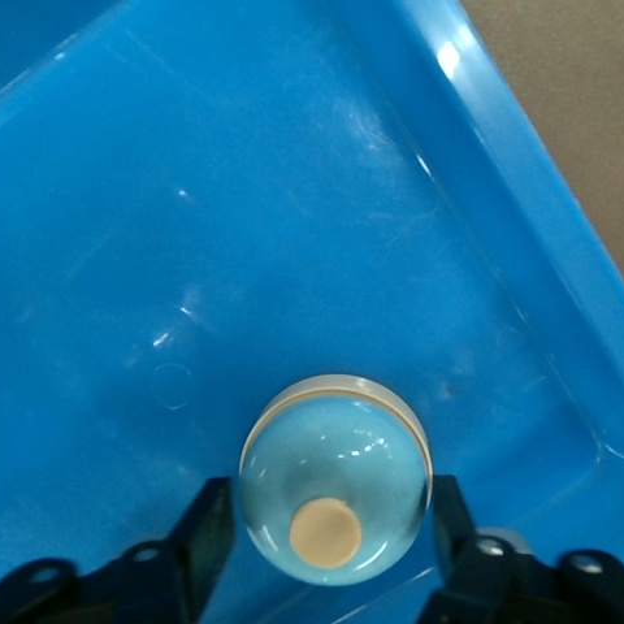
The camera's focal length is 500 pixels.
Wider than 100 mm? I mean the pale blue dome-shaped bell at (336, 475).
No.
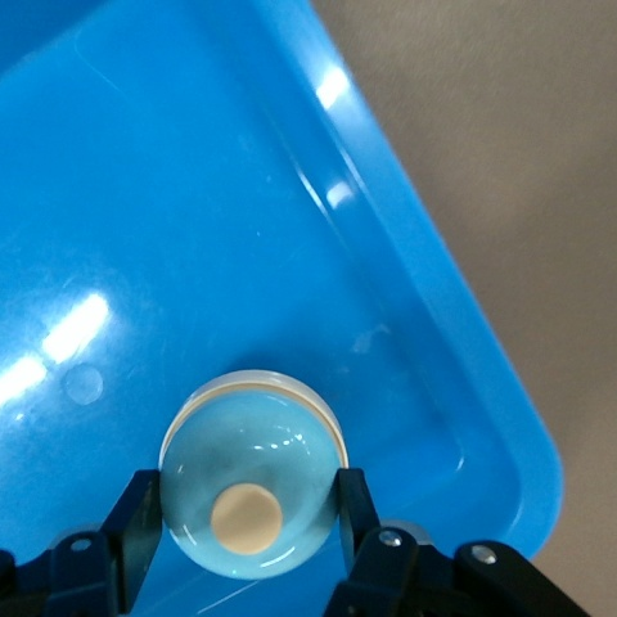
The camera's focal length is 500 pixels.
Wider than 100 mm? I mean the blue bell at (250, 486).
No.
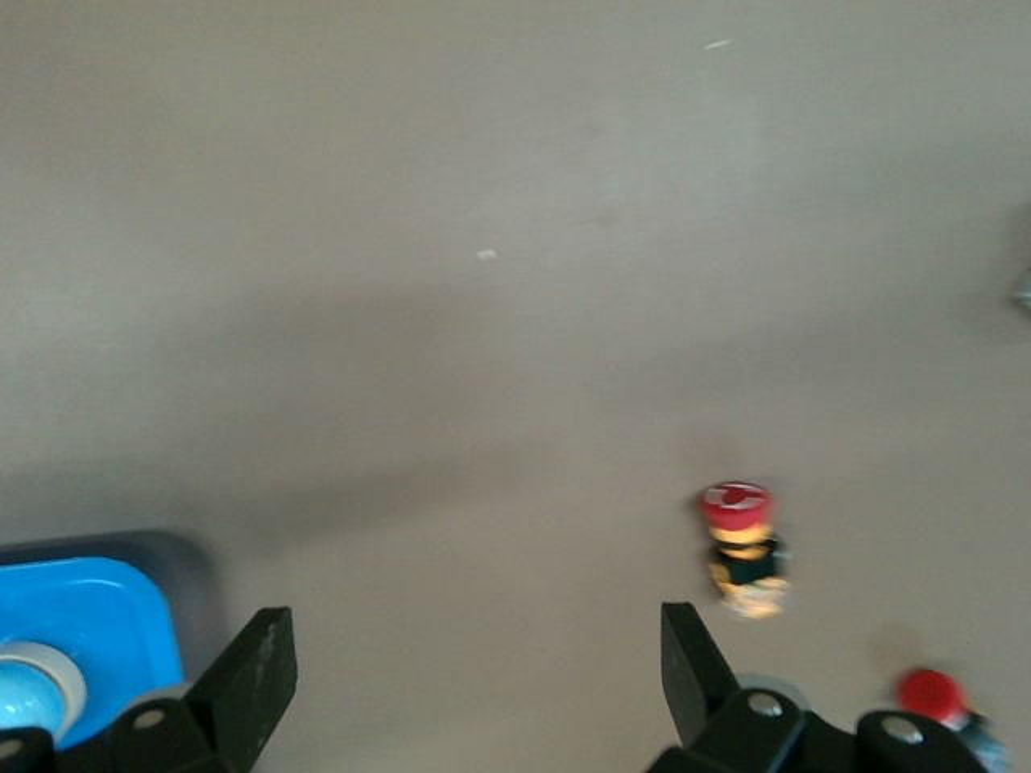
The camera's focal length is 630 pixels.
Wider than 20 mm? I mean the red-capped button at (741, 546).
Yes.
